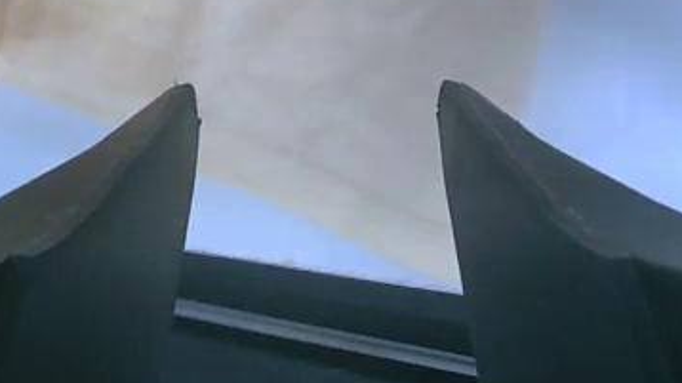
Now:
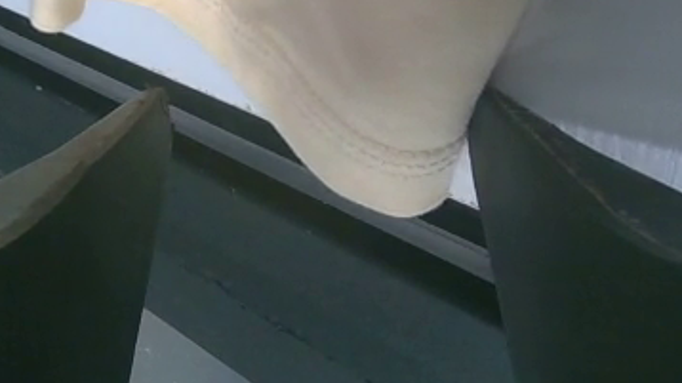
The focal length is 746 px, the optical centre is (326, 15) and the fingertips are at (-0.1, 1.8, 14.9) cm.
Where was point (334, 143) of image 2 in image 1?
[404, 233]
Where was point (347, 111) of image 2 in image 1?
[412, 204]
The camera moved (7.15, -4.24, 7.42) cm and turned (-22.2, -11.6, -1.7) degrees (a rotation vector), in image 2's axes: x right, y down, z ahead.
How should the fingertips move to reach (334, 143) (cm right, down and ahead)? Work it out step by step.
Match in image 1: (404, 233)
Lens distortion: small
Without the rotation = (404, 233) rotated by (22.2, 11.6, 1.7) degrees = (556, -56)
Shift in x = 556 - 334 = 222 px
Pixels from centre = 556 - 326 = 230 px
Depth = (focal length * move right - pixels from centre * move ahead) / shift = (746 * 7.15 - 230 * 7.42) / 222 = (5333.9 - 1706.6) / 222 = 3627.3 / 222 = 16.3 cm
Right of the camera = (x - centre x) * depth / focal length = (334 - 326) * 16.3 / 746 = 0.2 cm
Down from the camera = (y - centre y) * depth / focal length = (143 - 15) * 16.3 / 746 = 2.8 cm
From the fingertips = (right, down, depth) - fingertips = (0.2, 2.8, 16.3) - (-0.1, 1.8, 14.9) = (0.3, 1.0, 1.4) cm
Between the fingers? maybe
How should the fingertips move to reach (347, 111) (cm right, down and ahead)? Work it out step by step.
Match in image 1: (412, 204)
Lens distortion: small
Without the rotation = (412, 204) rotated by (22.2, 11.6, 1.7) degrees = (567, -84)
Shift in x = 567 - 347 = 220 px
Pixels from centre = 567 - 326 = 241 px
Depth = (focal length * move right - pixels from centre * move ahead) / shift = (746 * 7.15 - 241 * 7.42) / 220 = (5333.9 - 1788.22) / 220 = 3545.68 / 220 = 16.1 cm
Right of the camera = (x - centre x) * depth / focal length = (347 - 326) * 16.1 / 746 = 0.5 cm
Down from the camera = (y - centre y) * depth / focal length = (111 - 15) * 16.1 / 746 = 2.1 cm
From the fingertips = (right, down, depth) - fingertips = (0.5, 2.1, 16.1) - (-0.1, 1.8, 14.9) = (0.6, 0.3, 1.2) cm
Between the fingers? maybe
